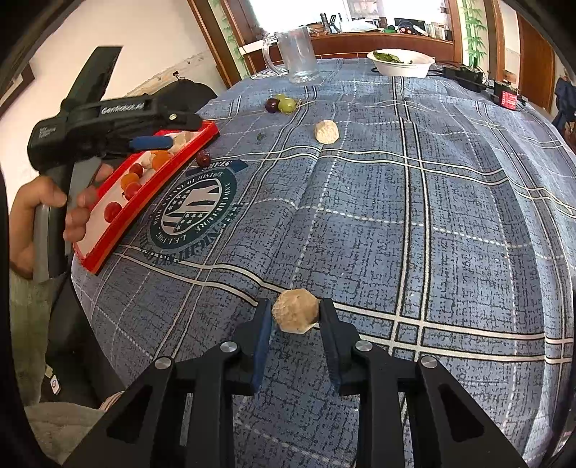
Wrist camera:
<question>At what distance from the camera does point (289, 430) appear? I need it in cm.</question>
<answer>8.6</answer>
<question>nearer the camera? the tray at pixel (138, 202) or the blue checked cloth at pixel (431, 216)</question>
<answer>blue checked cloth</answer>
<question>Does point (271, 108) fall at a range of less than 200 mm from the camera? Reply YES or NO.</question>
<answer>NO</answer>
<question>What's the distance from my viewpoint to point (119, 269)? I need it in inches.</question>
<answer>7.8</answer>
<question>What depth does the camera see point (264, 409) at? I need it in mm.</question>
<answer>96</answer>
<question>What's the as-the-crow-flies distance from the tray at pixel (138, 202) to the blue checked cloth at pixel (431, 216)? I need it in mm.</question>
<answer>323</answer>
